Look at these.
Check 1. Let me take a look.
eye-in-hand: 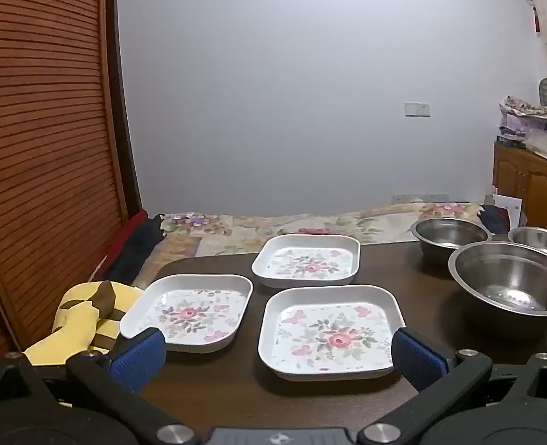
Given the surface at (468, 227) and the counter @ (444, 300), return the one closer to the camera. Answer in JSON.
{"estimate": "counter @ (444, 300)"}
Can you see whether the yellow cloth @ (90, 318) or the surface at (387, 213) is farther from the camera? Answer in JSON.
{"estimate": "surface at (387, 213)"}
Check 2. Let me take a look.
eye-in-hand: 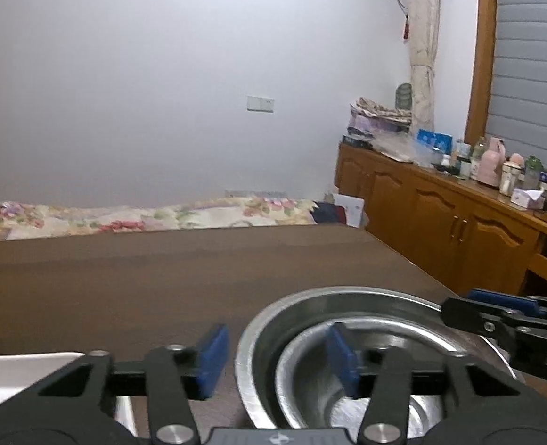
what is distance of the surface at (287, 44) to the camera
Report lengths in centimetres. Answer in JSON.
{"estimate_cm": 201}
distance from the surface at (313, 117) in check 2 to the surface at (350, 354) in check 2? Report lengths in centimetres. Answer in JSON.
{"estimate_cm": 226}
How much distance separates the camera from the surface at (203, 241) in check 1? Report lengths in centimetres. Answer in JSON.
{"estimate_cm": 131}
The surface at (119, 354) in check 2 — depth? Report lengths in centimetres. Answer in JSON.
{"estimate_cm": 24}
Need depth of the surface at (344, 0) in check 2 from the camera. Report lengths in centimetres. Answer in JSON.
{"estimate_cm": 200}
